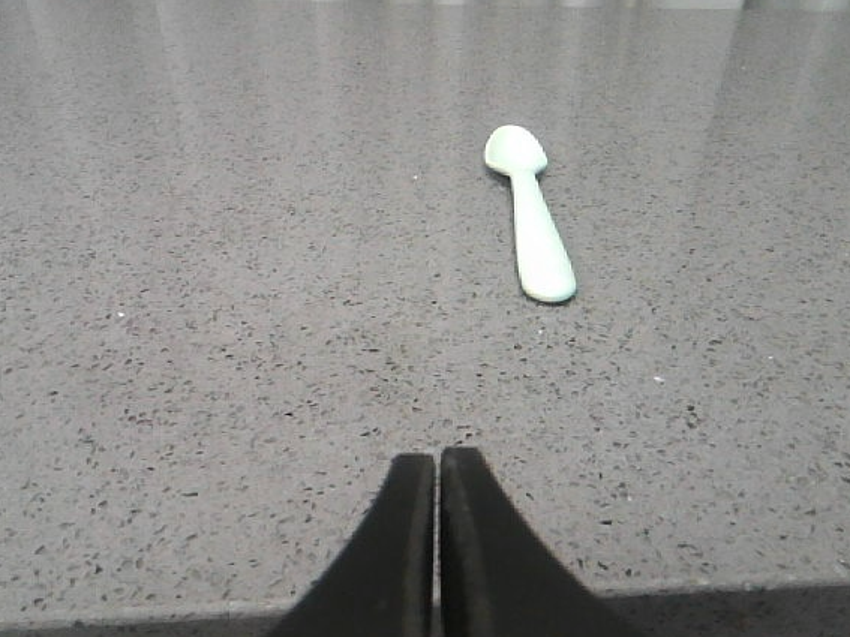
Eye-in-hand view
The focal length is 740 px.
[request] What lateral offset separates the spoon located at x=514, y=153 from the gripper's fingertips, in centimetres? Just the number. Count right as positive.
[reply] 4.8
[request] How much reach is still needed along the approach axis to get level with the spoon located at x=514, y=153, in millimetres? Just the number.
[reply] 292
